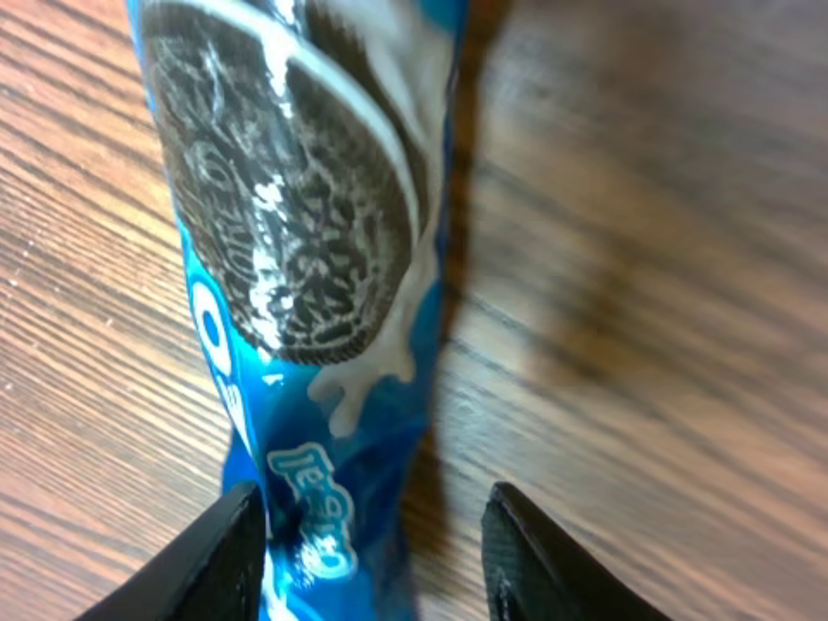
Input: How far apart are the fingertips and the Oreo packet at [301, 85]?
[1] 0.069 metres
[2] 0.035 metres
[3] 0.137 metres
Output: 1
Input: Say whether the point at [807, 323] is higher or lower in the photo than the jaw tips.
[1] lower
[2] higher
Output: 2
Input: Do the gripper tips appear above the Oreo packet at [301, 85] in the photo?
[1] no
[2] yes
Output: 1
